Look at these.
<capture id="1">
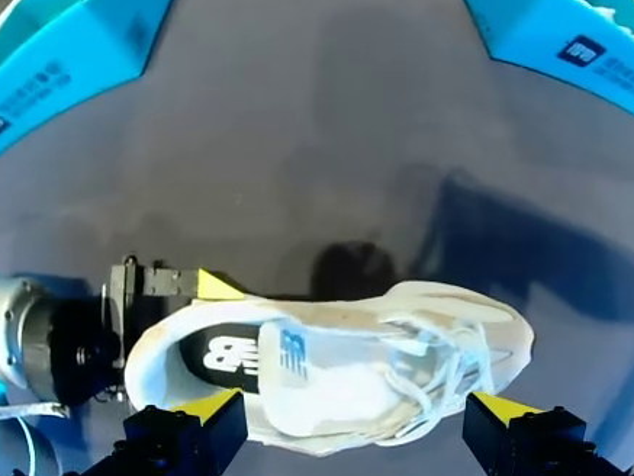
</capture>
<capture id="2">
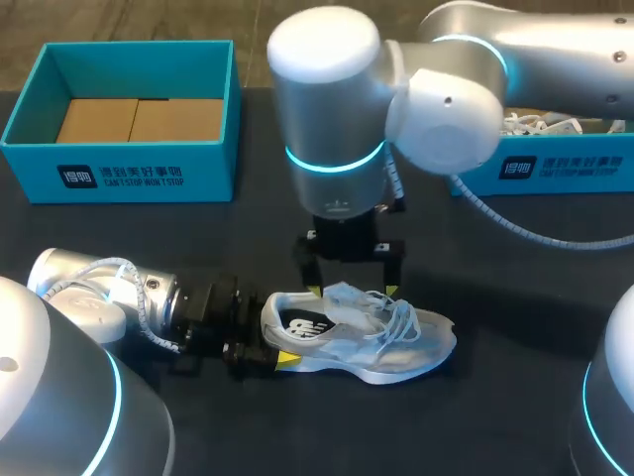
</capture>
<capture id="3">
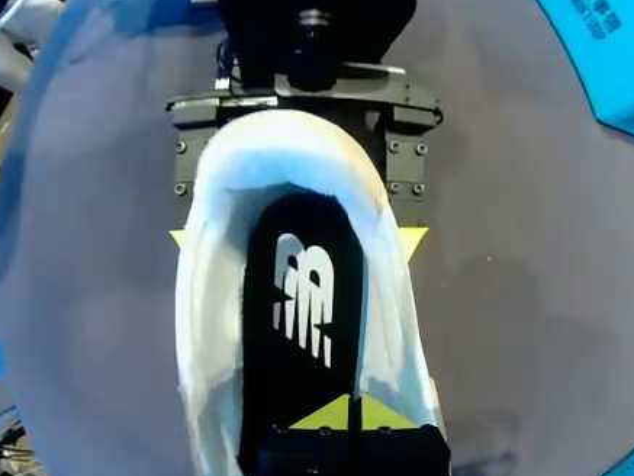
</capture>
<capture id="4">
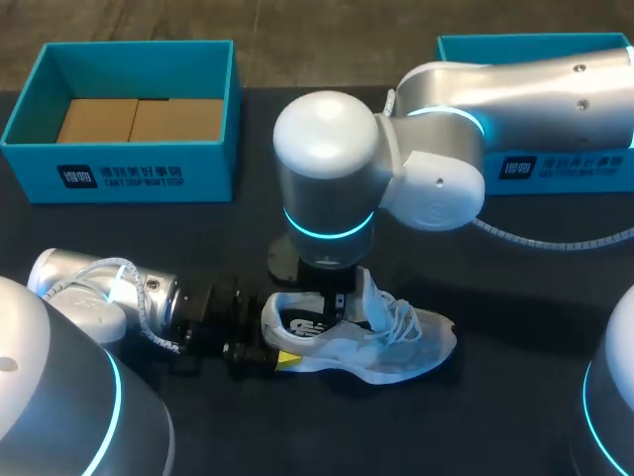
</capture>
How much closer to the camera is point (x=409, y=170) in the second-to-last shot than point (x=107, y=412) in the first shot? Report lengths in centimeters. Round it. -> 9 centimetres
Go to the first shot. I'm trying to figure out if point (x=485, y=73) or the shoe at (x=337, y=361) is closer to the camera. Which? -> the shoe at (x=337, y=361)
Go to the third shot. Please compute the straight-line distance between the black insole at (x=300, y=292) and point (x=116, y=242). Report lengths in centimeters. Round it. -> 14 centimetres
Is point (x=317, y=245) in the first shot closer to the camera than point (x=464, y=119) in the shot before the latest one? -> nope
